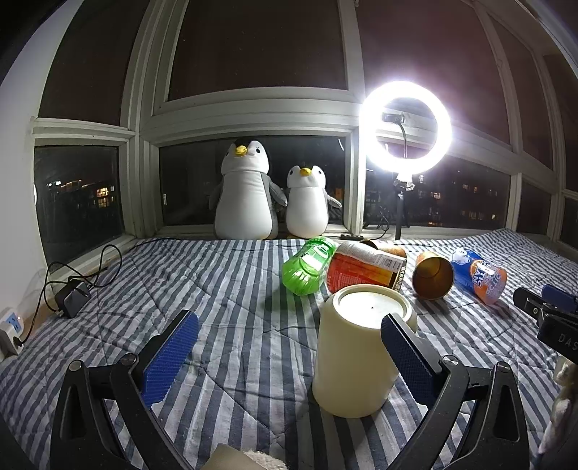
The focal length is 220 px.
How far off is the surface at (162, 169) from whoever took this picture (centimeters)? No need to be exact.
around 66 cm
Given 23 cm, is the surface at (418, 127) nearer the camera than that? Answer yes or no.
no
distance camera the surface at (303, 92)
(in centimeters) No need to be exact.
around 53 cm
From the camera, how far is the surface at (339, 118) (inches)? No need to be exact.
around 22 in
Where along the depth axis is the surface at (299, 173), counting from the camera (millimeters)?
around 572 mm
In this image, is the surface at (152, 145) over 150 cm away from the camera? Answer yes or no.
no
